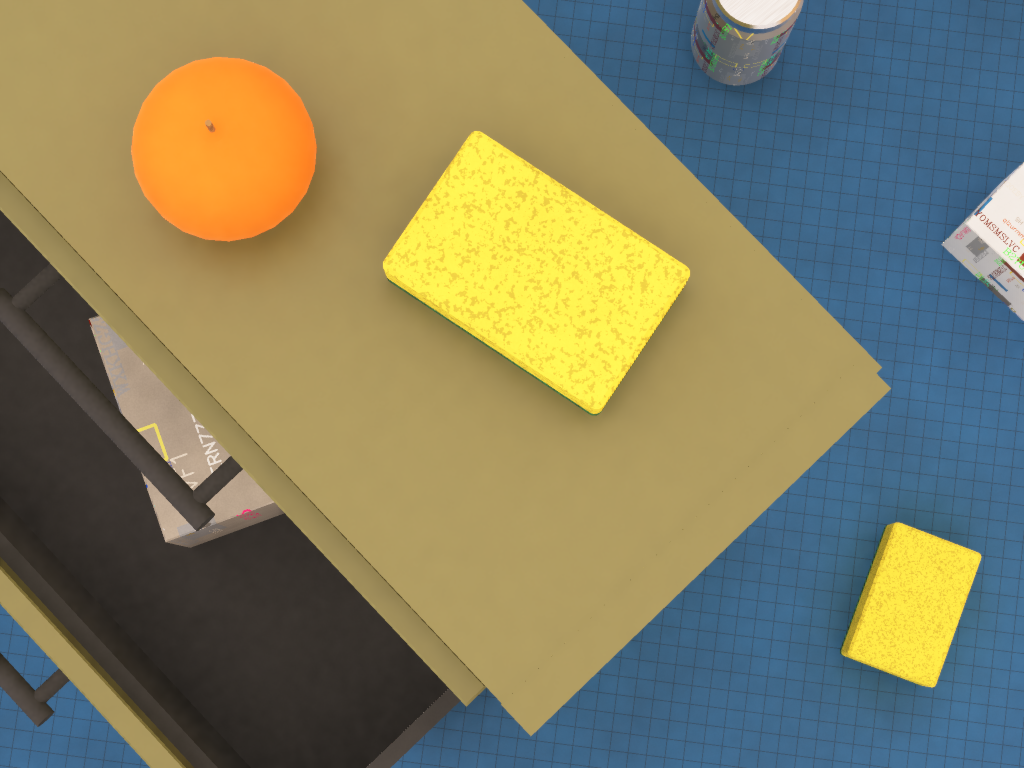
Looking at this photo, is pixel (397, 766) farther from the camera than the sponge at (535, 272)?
Yes.

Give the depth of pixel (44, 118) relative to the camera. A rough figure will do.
Roughly 845 millimetres.

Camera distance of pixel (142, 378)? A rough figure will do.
Roughly 998 millimetres.

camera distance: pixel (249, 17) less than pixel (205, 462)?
Yes.

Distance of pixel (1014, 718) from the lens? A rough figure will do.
Roughly 1438 millimetres.

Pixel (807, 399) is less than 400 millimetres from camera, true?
No.

